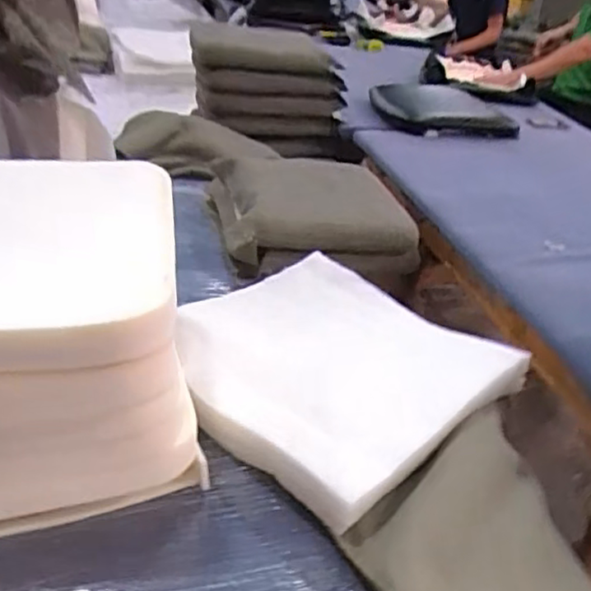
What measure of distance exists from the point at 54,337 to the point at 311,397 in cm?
46.3

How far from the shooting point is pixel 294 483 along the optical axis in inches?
35.46

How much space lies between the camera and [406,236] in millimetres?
1497

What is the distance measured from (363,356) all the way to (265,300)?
26.0 cm

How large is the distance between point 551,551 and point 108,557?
60.3 centimetres

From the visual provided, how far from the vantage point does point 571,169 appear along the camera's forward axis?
1.845 metres

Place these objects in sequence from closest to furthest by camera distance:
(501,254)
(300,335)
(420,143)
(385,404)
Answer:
(385,404) < (300,335) < (501,254) < (420,143)

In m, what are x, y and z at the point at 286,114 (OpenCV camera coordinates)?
(-0.021, -0.570, 2.210)

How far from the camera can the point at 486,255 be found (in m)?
1.440

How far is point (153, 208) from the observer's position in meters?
1.042

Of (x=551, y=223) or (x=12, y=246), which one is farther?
(x=551, y=223)

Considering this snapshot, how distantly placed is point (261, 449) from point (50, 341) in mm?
378

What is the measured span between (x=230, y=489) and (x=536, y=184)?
1290 mm

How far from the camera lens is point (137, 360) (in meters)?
0.717

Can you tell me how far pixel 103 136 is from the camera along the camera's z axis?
1390 millimetres

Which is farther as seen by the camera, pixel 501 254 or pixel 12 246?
pixel 501 254

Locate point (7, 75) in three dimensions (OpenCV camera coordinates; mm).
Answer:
(-551, -414, 1376)

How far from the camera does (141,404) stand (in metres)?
0.757

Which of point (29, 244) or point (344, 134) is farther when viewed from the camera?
point (344, 134)

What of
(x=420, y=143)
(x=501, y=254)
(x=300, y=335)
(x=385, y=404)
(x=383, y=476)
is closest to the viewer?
(x=383, y=476)

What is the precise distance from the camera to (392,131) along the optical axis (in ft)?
7.275

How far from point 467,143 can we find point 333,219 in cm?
88.0

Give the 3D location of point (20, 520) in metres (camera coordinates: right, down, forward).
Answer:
(-0.352, 0.293, 0.832)
